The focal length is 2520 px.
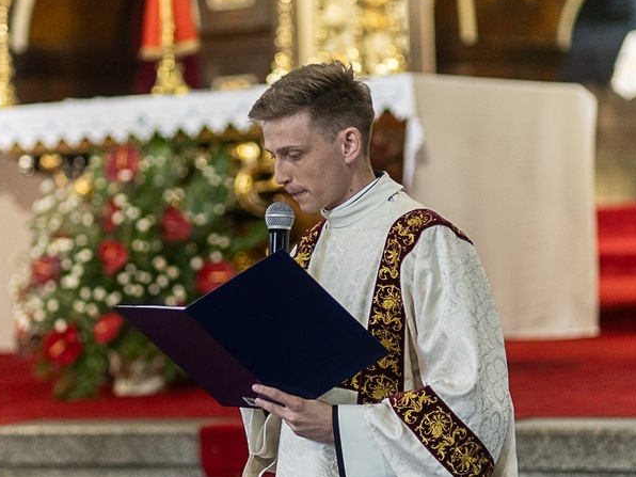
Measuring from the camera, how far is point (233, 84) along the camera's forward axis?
1611cm

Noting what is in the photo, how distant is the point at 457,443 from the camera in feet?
12.0

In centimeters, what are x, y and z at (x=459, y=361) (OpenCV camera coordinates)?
(20, 18, 365)

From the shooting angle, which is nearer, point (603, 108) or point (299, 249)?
point (299, 249)

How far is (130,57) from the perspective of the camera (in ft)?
59.2

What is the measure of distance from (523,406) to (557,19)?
10453mm

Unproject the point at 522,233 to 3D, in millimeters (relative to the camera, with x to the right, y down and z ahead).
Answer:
(679, -18, 8377)

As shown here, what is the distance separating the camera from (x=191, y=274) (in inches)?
332

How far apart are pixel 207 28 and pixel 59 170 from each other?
621cm

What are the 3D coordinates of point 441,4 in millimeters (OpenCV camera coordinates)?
(790, -1499, 16156)

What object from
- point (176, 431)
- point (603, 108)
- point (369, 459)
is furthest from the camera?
point (603, 108)

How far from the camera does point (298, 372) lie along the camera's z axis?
3653 mm

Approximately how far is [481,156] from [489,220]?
213 millimetres

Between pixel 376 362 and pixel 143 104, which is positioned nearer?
pixel 376 362

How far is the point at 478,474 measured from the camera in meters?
3.71

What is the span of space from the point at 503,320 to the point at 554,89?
2.83ft

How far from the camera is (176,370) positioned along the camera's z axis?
28.7 ft

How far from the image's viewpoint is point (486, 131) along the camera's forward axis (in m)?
8.30

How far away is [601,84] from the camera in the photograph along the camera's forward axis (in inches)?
722

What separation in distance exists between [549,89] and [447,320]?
5.01m

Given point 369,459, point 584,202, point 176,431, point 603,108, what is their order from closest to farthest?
point 369,459 < point 176,431 < point 584,202 < point 603,108

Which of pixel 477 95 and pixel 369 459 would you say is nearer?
pixel 369 459

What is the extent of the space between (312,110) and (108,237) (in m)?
4.80
